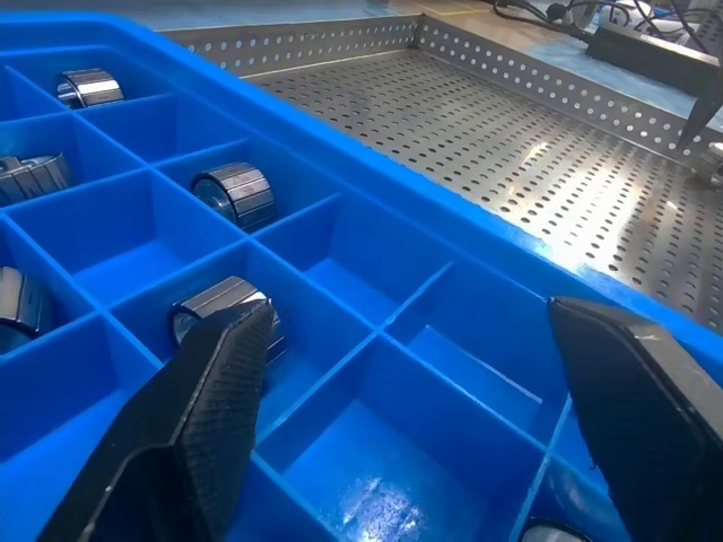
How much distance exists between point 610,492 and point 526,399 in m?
0.10

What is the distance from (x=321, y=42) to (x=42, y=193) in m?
0.34

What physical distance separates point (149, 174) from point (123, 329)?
0.266 ft

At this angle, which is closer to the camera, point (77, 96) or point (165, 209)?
point (165, 209)

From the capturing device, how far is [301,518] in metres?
0.10

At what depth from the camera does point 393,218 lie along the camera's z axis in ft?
0.59

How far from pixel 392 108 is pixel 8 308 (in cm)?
33.4

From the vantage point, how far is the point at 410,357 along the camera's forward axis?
0.13 meters

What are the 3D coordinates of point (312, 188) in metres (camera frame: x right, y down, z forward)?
(-0.022, -0.038, 0.196)

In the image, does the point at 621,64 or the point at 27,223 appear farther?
the point at 621,64

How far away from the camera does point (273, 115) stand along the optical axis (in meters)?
0.20

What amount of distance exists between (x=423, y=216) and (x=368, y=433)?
82 millimetres

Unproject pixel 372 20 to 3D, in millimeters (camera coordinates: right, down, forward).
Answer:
(12, -273, 475)

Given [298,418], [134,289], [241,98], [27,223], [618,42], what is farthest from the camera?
[618,42]

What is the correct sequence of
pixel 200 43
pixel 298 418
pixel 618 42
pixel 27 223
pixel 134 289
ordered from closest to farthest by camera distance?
1. pixel 298 418
2. pixel 27 223
3. pixel 134 289
4. pixel 200 43
5. pixel 618 42

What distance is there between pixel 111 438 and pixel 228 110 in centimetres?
18.2

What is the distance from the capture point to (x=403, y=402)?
0.14 m

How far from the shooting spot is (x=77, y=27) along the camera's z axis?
0.23 metres

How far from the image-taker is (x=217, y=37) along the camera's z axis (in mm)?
340

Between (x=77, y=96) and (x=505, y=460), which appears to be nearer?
(x=505, y=460)

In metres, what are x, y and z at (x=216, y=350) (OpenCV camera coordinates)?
(-0.025, 0.013, 0.075)

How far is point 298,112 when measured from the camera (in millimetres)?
200

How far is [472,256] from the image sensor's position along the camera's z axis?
16.6cm
